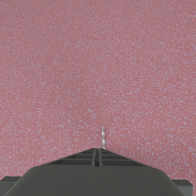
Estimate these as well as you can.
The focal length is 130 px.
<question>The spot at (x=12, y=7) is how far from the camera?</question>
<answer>14.6 inches.</answer>
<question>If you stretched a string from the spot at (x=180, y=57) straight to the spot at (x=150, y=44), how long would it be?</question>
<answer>2.0 inches.</answer>
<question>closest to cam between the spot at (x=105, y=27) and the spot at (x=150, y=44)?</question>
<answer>The spot at (x=150, y=44).</answer>
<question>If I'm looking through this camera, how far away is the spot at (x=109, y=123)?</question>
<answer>6.5 inches.</answer>
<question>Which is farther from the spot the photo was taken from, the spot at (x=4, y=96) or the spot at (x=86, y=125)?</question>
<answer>The spot at (x=4, y=96).</answer>
